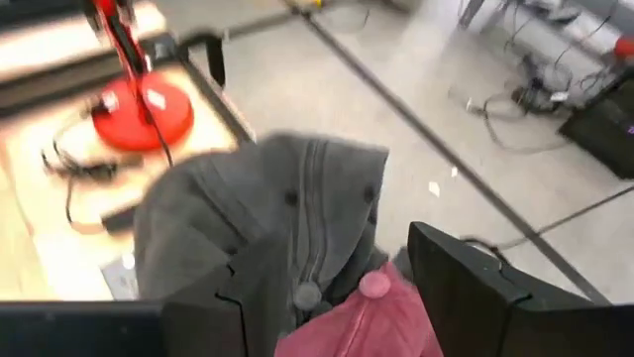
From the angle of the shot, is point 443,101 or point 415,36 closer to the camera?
point 443,101

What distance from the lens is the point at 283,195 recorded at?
205 millimetres

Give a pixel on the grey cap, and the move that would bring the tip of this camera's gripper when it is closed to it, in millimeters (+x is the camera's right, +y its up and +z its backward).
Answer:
[267, 203], offset (-43, 4, -96)

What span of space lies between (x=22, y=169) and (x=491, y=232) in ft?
5.33

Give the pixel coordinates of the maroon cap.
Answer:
(362,323)

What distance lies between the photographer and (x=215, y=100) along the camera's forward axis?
56.2 centimetres

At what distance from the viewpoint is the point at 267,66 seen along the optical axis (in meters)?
1.85

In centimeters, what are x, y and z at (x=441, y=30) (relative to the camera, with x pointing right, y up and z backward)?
(87.5, 106.9, -225.8)

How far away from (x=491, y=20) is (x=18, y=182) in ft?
9.46

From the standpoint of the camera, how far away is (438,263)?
0.08 metres

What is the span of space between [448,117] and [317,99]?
0.75m

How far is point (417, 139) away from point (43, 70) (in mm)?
1545

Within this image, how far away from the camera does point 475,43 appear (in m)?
2.23

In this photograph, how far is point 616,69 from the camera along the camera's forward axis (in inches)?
68.94

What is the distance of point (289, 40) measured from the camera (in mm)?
2006

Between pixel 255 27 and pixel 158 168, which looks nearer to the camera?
pixel 158 168

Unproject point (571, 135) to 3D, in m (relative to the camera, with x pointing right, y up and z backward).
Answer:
(1.480, 0.266, -1.853)

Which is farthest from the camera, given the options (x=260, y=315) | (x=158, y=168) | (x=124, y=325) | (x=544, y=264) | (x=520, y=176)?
(x=520, y=176)

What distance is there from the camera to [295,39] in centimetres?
202.1
